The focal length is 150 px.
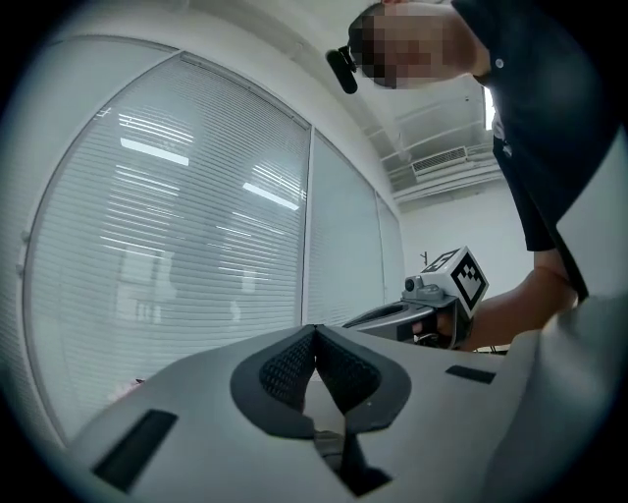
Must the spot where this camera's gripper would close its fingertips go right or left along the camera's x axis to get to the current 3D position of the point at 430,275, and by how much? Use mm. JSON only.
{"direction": "right", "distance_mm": 165}

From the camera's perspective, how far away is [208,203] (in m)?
0.45

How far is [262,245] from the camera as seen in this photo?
0.58m

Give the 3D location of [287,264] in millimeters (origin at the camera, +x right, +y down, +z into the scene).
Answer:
(-121, 56, 655)

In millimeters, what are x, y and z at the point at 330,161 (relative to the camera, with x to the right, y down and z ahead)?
(124, -703, 1041)

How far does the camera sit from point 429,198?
7.173 ft

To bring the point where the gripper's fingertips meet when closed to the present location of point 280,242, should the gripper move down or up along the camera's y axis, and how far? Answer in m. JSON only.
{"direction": "up", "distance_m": 0.098}

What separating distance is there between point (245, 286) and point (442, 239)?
106.59 inches

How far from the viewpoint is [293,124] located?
2.685ft

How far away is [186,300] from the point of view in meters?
0.36

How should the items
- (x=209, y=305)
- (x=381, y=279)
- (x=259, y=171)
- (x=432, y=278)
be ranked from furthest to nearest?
(x=381, y=279) → (x=259, y=171) → (x=209, y=305) → (x=432, y=278)

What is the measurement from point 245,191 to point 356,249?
2.800 ft

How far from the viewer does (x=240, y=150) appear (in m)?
0.55

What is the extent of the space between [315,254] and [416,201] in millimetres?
2558

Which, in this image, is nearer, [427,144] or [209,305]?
[209,305]

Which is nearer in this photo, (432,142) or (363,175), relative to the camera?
(363,175)

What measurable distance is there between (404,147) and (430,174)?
0.57 m

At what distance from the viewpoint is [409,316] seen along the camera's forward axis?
0.15 metres

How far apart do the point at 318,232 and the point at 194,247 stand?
23.28 inches

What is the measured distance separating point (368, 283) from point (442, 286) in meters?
1.07

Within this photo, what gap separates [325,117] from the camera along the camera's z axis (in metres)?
1.10

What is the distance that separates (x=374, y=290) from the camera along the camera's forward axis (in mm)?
1248

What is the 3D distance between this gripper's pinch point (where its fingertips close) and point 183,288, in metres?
0.48

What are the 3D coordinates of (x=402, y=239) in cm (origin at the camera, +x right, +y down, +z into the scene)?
(153.7, -22.6, 234.6)

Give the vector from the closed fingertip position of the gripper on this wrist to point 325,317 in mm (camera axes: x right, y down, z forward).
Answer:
(53, 305, 660)

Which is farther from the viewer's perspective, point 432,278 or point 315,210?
point 315,210

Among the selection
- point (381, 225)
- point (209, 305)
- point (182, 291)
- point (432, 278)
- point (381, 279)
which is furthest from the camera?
point (381, 225)
